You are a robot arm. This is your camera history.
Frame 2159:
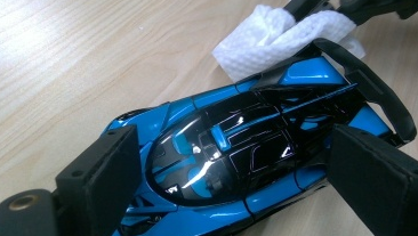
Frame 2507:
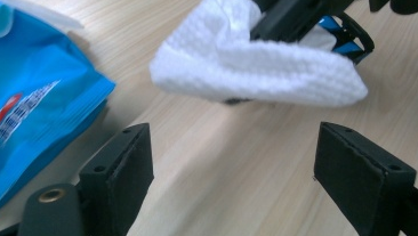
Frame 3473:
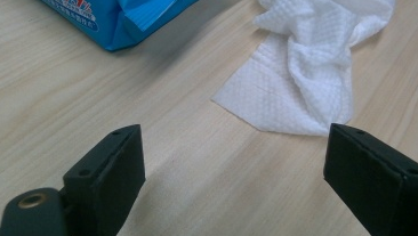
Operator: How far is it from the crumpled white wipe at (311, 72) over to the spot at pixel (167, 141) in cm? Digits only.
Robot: 9.2
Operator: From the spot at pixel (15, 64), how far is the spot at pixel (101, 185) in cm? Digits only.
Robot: 12.5
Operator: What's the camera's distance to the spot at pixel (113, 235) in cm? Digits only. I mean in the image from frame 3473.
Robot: 7.1
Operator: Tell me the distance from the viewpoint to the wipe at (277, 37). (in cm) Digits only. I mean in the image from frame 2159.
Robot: 13.7
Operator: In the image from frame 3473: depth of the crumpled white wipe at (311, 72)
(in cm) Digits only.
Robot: 14.6
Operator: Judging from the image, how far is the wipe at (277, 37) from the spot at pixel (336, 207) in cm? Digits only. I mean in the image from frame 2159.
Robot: 9.3
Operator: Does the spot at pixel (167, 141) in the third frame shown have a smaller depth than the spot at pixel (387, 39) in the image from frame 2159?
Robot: Yes
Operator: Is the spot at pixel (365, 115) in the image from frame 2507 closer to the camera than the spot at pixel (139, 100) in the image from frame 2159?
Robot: No
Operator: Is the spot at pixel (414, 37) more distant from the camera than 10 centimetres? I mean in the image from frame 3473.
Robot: Yes
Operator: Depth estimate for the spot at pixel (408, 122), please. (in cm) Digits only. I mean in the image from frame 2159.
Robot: 10.7
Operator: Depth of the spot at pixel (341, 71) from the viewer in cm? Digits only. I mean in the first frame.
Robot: 13.1
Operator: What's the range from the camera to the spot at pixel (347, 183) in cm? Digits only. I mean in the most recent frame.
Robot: 8.4
